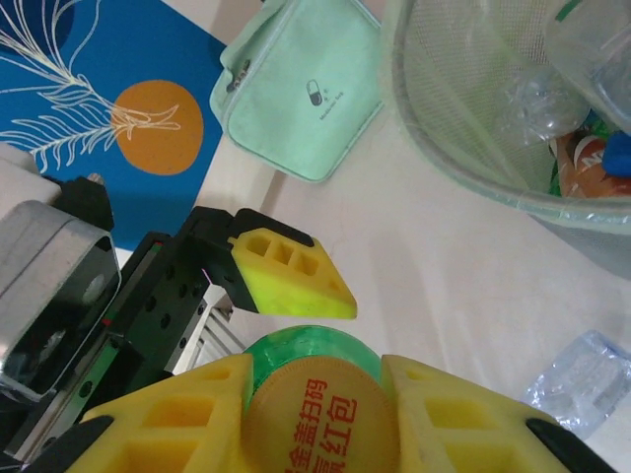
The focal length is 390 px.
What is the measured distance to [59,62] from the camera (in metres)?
0.563

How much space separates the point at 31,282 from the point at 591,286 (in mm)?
440

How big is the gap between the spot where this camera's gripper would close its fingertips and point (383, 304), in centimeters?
45.7

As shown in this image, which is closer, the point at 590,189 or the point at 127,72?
the point at 590,189

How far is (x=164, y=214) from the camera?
0.719m

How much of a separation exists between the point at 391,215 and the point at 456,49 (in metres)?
0.293

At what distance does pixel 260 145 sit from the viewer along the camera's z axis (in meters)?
0.578

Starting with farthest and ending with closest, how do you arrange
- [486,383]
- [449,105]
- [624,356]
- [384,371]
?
[486,383], [624,356], [449,105], [384,371]

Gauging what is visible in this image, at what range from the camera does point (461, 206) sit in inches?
19.42

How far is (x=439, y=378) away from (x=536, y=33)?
0.348 metres

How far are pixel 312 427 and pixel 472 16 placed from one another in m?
0.322

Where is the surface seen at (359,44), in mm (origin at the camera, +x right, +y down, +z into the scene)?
(65, -272, 546)

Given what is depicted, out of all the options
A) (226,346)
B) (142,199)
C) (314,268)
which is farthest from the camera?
(226,346)

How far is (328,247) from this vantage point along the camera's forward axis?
64.2cm

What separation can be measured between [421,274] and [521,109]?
25.2 centimetres

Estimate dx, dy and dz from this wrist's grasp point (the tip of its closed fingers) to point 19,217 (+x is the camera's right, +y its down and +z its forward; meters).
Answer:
(-0.078, -0.039, 0.006)

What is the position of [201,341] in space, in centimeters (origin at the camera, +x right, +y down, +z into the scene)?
(-24.2, 22.7, 83.7)

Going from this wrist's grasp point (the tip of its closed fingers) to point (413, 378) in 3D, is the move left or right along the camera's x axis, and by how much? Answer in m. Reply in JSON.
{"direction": "right", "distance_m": 0.019}

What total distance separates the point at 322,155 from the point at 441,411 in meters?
0.596

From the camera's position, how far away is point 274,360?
8.9 centimetres

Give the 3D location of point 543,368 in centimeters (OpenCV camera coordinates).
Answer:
(22.9, 13.1, 38.2)

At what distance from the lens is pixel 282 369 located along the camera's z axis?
7.6 centimetres

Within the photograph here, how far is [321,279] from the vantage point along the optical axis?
175mm

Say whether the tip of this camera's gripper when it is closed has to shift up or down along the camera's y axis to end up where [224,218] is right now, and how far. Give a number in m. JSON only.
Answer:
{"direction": "up", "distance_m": 0.042}

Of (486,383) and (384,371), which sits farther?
(486,383)

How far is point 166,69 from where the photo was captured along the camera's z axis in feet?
2.146

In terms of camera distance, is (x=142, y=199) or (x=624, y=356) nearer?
(x=624, y=356)
